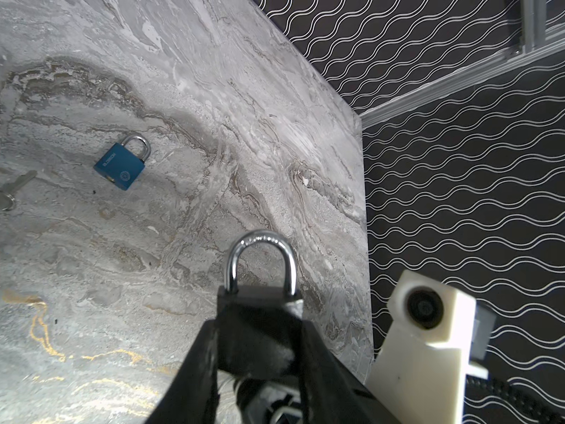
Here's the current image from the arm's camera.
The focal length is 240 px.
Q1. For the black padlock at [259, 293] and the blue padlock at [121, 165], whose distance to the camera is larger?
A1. The blue padlock.

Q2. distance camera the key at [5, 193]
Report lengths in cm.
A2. About 18.0 cm.

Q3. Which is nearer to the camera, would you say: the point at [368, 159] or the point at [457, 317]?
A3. The point at [457, 317].

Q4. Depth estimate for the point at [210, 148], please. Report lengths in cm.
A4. About 34.5 cm.

